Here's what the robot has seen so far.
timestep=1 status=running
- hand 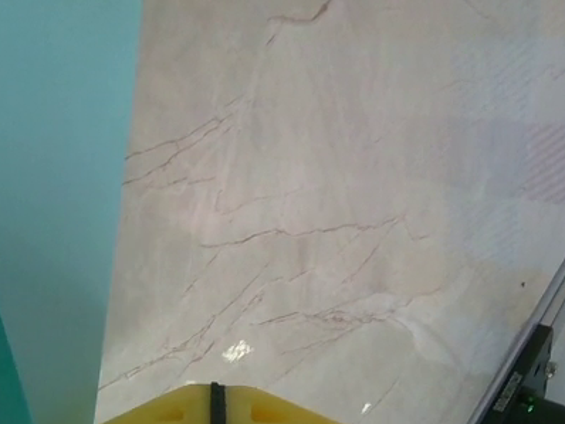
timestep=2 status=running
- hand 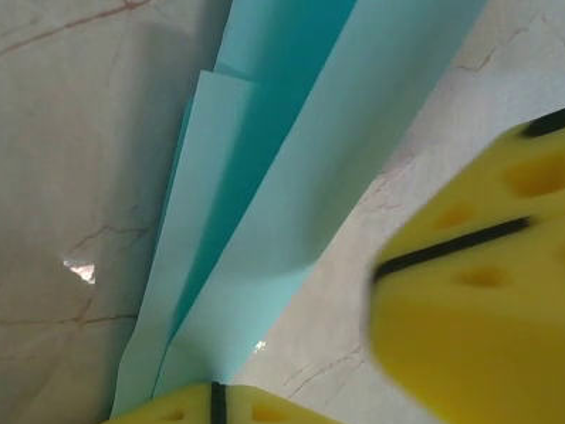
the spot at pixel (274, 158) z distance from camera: 8.8 cm
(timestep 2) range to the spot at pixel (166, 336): 8.3 cm
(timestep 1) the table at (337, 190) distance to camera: 16.3 cm
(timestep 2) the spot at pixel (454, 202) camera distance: 8.6 cm
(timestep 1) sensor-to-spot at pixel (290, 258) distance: 14.9 cm
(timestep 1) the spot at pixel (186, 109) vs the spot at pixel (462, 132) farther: the spot at pixel (462, 132)
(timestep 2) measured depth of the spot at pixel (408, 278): 7.5 cm
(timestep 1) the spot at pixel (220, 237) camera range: 12.3 cm
